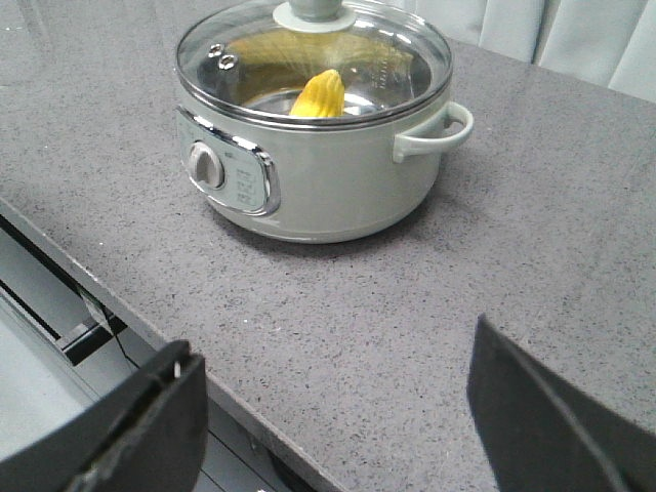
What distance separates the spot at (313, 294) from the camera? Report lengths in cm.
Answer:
Looks like 42.3 cm.
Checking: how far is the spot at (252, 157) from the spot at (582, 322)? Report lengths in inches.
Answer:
Estimated: 11.5 in.
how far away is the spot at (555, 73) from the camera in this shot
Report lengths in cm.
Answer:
Depth: 71.4 cm.
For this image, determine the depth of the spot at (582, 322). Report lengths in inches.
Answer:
That's 16.1 in.
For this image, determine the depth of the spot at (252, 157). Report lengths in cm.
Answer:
Looks like 37.5 cm.
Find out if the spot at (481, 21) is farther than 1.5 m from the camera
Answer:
No.
